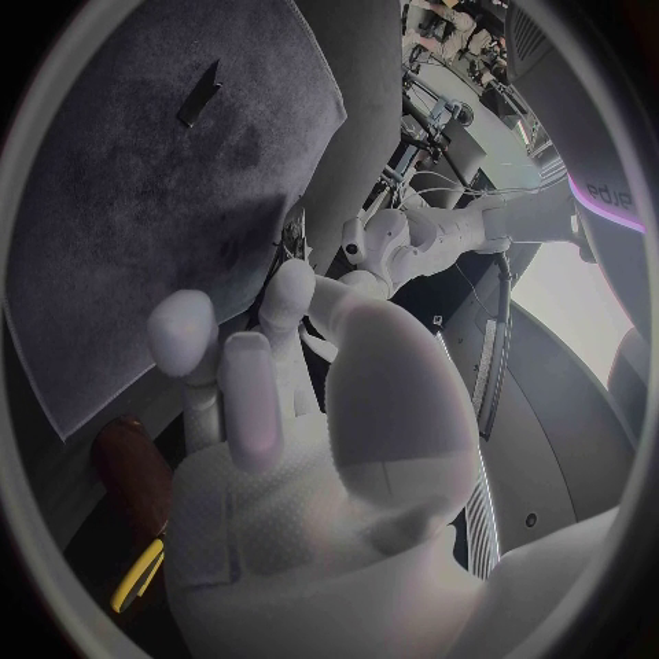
Input: From the camera, how far is the surface at (194, 283)?
Output: 16.6 centimeters
Input: Where along the depth axis is the surface at (342, 213), counting from the camera?
Output: 47.9 centimeters
Input: How far into the scene is the surface at (359, 191), counting from the camera?
Output: 48.0 centimeters
